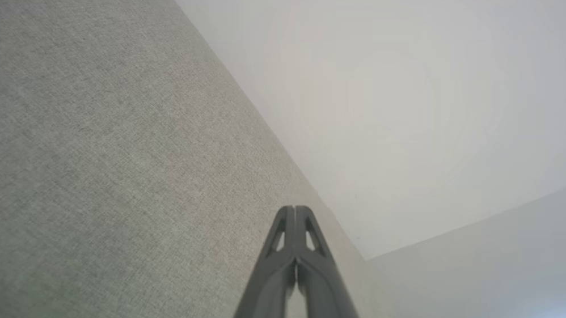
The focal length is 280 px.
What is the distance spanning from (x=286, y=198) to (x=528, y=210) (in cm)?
71.2

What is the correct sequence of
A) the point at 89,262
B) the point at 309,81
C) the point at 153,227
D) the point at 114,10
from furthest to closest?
the point at 309,81 > the point at 114,10 > the point at 153,227 > the point at 89,262

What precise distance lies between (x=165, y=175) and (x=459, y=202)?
0.733m

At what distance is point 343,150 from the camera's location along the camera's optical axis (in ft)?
2.236

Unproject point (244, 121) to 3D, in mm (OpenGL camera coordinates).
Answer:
(-53, 50, -374)

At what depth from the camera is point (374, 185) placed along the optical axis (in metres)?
0.719

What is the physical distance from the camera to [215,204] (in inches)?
9.66

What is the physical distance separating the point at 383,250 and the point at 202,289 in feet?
2.456

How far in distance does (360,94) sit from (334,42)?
12.3cm

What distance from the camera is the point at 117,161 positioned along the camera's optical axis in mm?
189

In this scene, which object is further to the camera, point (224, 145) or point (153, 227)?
point (224, 145)

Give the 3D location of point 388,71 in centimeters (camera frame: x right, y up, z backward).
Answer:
(21.7, 18.1, -56.9)

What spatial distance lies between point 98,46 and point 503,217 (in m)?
0.903

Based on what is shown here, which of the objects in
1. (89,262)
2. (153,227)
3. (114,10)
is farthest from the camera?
(114,10)

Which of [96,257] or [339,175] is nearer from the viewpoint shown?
[96,257]

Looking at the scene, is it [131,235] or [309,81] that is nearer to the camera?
[131,235]

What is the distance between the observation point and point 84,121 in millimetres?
183

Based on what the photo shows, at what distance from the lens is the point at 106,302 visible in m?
0.149

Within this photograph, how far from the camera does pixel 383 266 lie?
2.785 feet

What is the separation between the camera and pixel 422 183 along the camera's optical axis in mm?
690

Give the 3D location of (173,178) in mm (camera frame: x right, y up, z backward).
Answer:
(-86, -15, -221)

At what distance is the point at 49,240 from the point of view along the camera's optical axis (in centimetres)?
14.1

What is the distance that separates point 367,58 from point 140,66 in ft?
1.476
